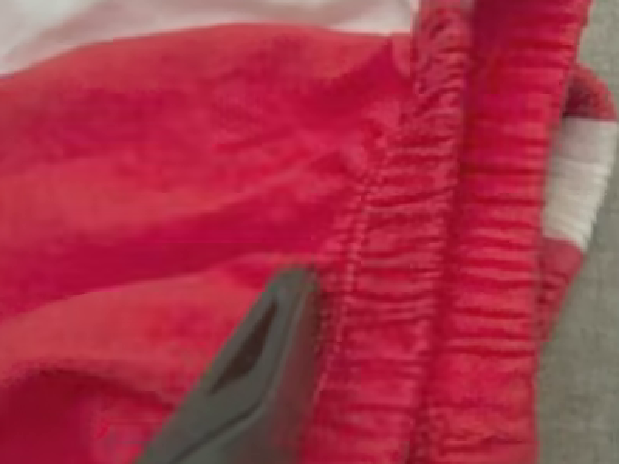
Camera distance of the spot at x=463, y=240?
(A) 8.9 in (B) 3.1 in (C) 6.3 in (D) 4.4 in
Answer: D
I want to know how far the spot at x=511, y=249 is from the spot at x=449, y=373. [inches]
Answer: 0.8 in
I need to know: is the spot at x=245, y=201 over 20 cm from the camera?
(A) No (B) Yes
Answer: A
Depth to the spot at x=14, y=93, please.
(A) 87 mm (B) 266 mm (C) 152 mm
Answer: C
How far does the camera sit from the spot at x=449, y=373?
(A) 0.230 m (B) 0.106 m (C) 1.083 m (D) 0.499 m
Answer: B
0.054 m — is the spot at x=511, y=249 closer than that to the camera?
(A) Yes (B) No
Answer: B
